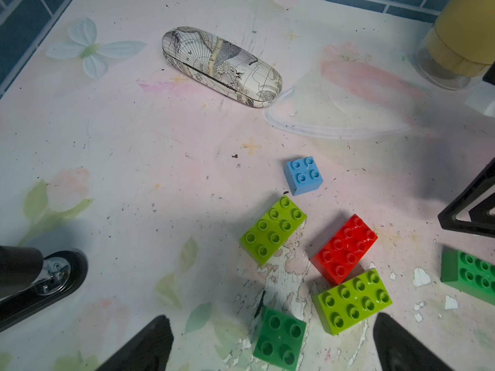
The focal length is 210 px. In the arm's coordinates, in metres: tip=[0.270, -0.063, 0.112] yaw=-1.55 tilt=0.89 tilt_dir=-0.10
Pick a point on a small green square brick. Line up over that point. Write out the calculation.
Small green square brick: at (279, 337)
Going straight down, the gripper lands at: (254, 306)
Error right in the picture ≈ 0.016 m
Error up in the picture ≈ -0.017 m
Picture right, in the arm's axes = (cos(yaw), sin(yaw)) = (cos(-1.55), sin(-1.55)) = (0.021, -1.000)
Picture up, in the arm's axes = (-sin(yaw), cos(yaw)) = (1.000, 0.021)
Move = error right · picture right + error up · picture up = 0.016 · (0.021, -1.000) + (-0.017) · (1.000, 0.021) = (-0.017, -0.016) m
Goal = tip + move = (0.270, -0.063) + (-0.017, -0.016) = (0.253, -0.079) m
Length of the move = √((-0.017)² + (-0.016)²) = 0.023 m
Already lined up (within 0.02 m)? 0.023 ≥ 0.02, so no
